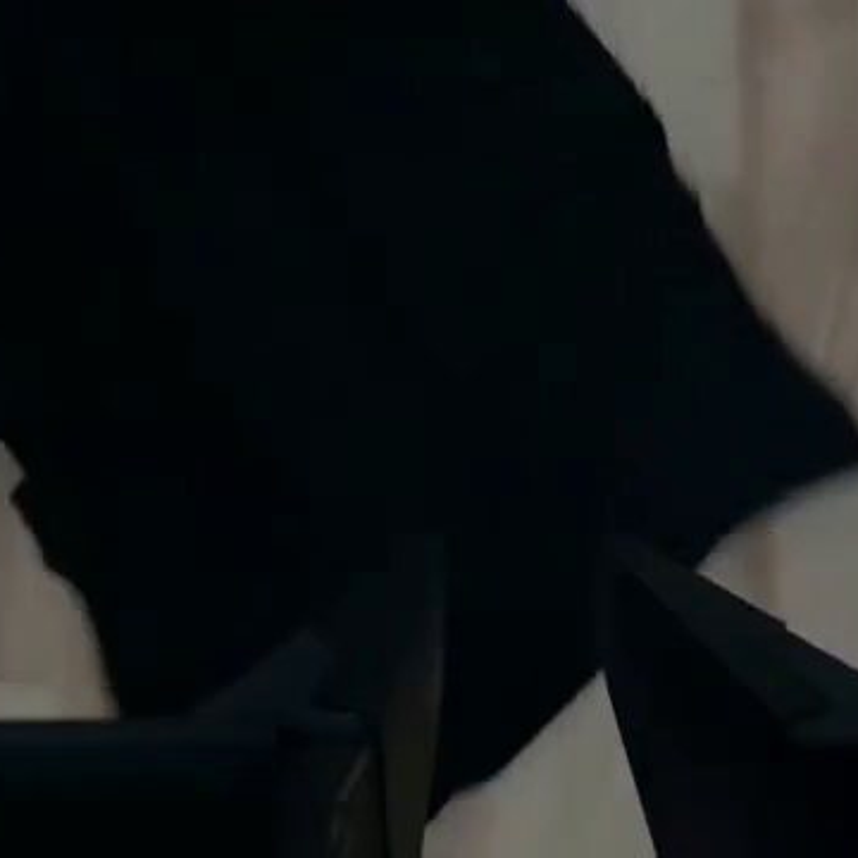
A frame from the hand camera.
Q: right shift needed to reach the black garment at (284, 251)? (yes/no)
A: No.
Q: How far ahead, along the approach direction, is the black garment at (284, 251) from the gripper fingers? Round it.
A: 17 centimetres.
